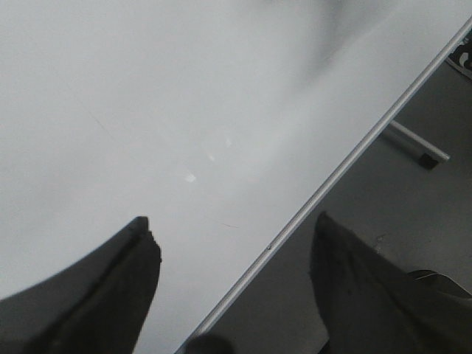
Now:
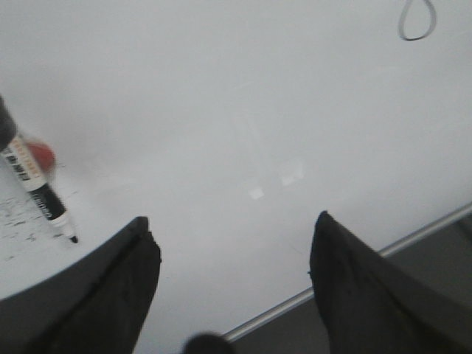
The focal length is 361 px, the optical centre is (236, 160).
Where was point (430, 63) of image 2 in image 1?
out of view
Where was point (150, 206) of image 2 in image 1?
[35, 248]
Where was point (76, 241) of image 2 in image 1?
out of view
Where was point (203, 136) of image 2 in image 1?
[67, 147]
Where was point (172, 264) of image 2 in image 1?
hidden
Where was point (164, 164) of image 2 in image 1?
[32, 195]
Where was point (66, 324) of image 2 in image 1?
on the gripper
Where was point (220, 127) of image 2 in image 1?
[85, 130]
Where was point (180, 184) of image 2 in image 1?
[63, 210]
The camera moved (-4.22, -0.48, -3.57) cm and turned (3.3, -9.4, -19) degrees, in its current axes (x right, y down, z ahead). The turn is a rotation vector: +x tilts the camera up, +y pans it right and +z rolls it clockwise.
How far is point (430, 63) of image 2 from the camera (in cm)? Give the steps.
Match in image 1: out of view, so can't triangulate
Estimated depth ≈ 37.0 cm
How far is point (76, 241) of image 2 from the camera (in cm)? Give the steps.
Match in image 1: out of view, so can't triangulate
Estimated depth ≈ 29.3 cm
